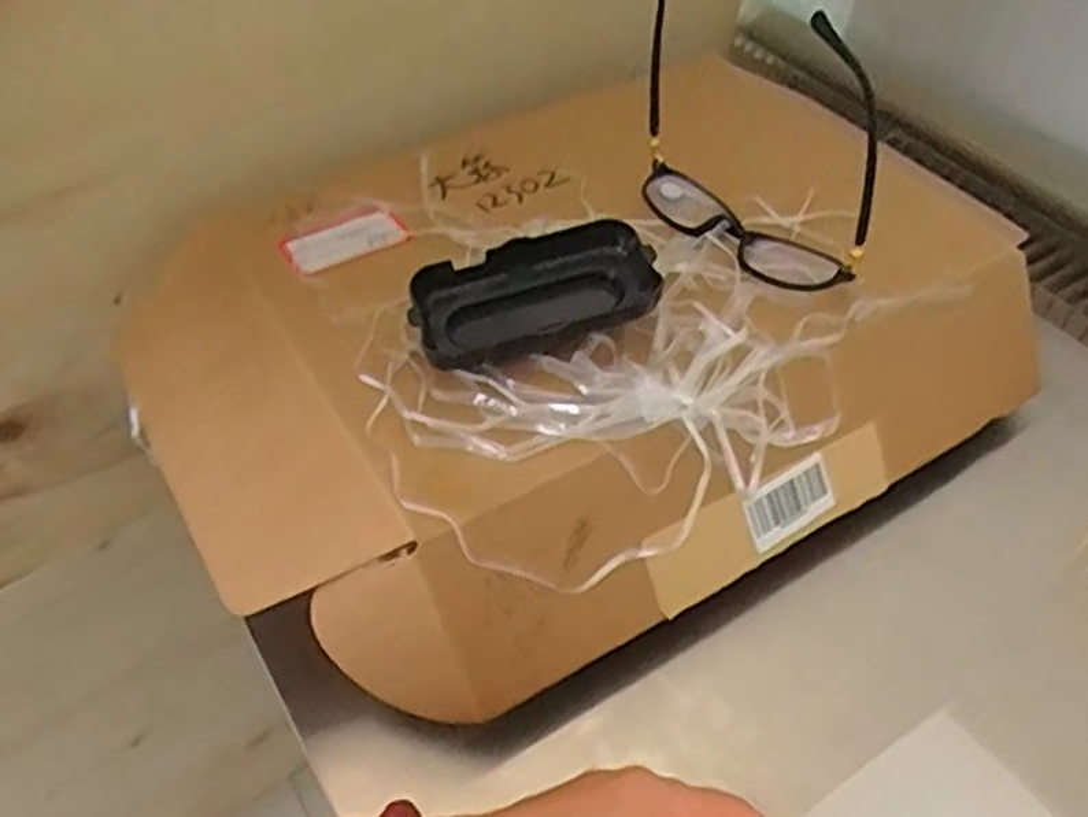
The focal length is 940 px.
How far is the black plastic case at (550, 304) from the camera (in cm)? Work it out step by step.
Opposite edges: (411, 325), (653, 249)
True size ≈ 11.6 cm
Apparent size = sqrt((653 - 411)^2 + (325 - 249)^2) = 254 px
Depth = focal length * true size / apparent size = 940 * 11.6 / 254 = 42.9 cm
